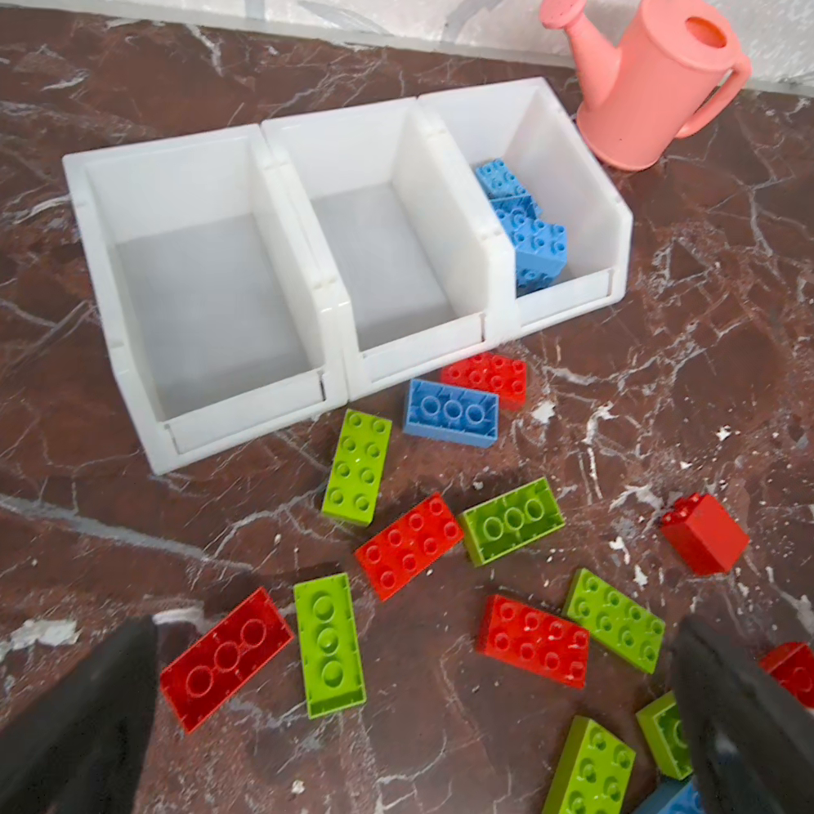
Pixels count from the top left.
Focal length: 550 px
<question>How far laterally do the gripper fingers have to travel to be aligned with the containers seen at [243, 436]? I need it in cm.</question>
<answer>Best guess: 9.9 centimetres left.</answer>
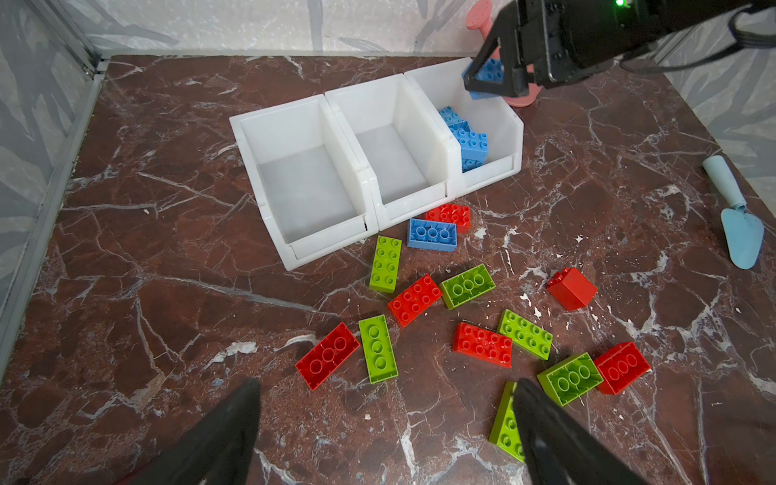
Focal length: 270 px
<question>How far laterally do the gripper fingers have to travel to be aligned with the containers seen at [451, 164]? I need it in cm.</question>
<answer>Best guess: 8.9 centimetres right.</answer>
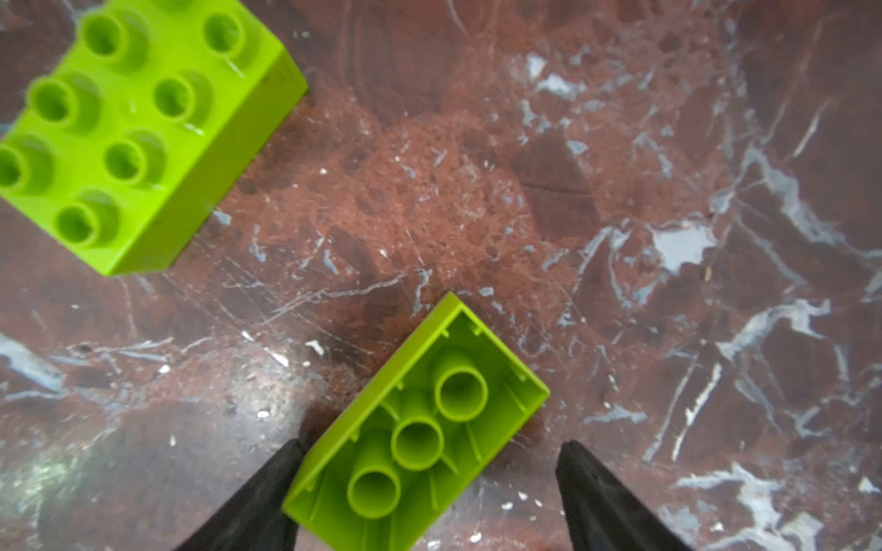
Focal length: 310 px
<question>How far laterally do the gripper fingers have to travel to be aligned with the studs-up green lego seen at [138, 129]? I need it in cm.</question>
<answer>Best guess: 6.2 centimetres left.</answer>
